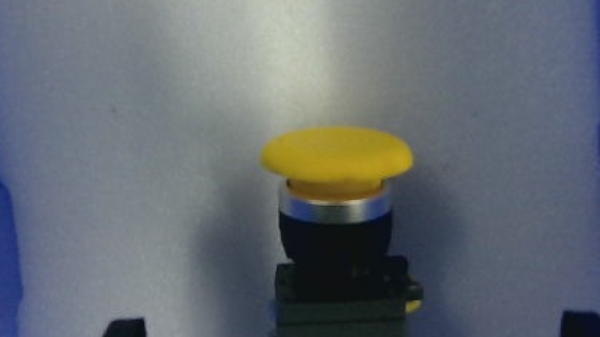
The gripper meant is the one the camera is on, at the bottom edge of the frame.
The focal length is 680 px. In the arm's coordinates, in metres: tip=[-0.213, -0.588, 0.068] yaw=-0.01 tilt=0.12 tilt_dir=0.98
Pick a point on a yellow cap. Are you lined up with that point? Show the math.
Yellow cap: at (328, 161)
Spot straight below the gripper: (346, 322)
Gap right in the picture ≈ -0.003 m
Gap up in the picture ≈ 0.039 m
Picture right, in the arm's axes = (cos(yaw), sin(yaw)) = (cos(-0.01), sin(-0.01)) = (1.000, -0.010)
Picture up, in the arm's axes = (-sin(yaw), cos(yaw)) = (0.010, 1.000)
Move = gap right × picture right + gap up × picture up = -0.003 × (1.000, -0.010) + 0.039 × (0.010, 1.000) = (-0.003, 0.039) m
Goal = tip + move = (-0.213, -0.588) + (-0.003, 0.039) = (-0.216, -0.549) m
Length of the move = √((-0.003)² + 0.039²) = 0.039 m
Lined up (within 0.02 m)? 0.039 ≥ 0.02, so no
